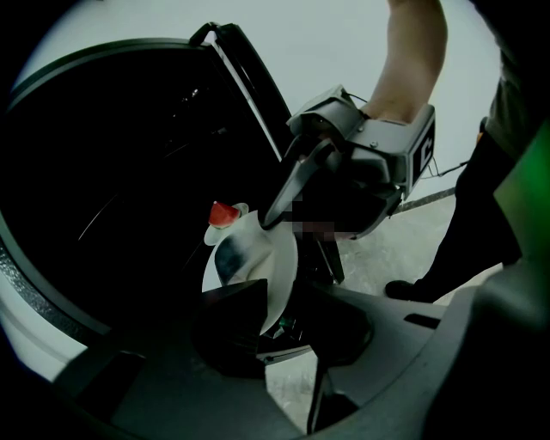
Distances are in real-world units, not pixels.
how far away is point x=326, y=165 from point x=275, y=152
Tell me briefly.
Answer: That's roughly 18.0 cm.
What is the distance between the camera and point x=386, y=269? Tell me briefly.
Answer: 61.0 cm from the camera.
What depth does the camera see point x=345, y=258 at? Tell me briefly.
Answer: I'd estimate 79.5 cm.
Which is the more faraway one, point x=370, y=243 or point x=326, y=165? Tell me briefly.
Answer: Point x=370, y=243 lies farther out.
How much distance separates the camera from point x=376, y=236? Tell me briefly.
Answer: Around 77.0 cm.
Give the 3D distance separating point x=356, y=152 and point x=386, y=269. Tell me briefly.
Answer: They're about 86.7 cm apart.
